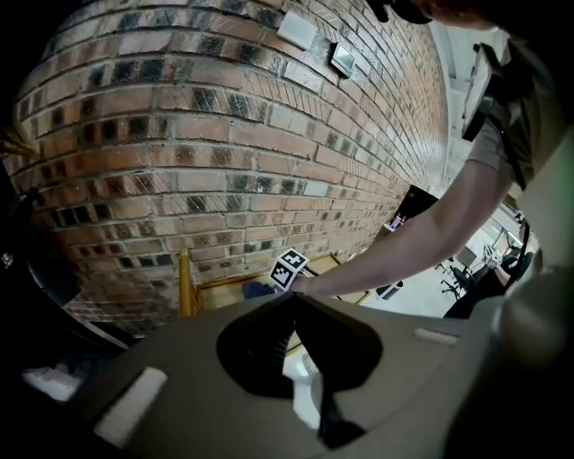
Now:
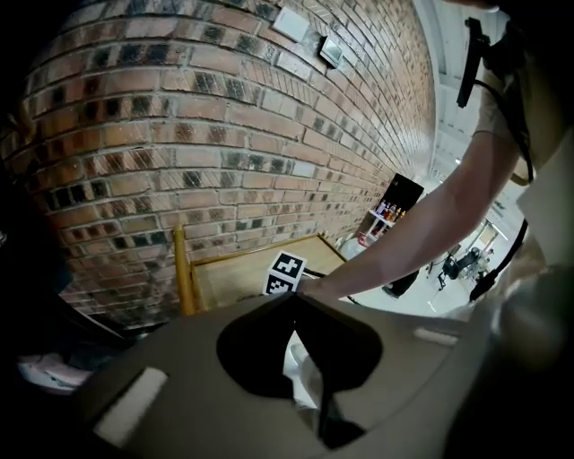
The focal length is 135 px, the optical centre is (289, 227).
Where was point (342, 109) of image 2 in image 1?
[356, 123]
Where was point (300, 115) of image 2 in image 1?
[311, 131]
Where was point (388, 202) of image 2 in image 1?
[403, 215]
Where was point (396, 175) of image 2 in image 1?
[411, 186]
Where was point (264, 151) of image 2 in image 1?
[273, 172]
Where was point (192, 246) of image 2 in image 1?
[199, 268]
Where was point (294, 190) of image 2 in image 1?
[306, 210]
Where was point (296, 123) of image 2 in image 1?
[307, 140]
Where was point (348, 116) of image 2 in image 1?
[363, 130]
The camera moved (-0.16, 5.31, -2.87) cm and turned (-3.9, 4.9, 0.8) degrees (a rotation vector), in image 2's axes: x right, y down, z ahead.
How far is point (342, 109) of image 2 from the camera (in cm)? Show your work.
In image 1: (356, 123)
Lens distortion: too large to triangulate
Depth by eye: about 40.7 cm
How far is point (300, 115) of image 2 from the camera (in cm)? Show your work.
In image 1: (311, 131)
Lens distortion: too large to triangulate
Depth by eye: about 35.2 cm
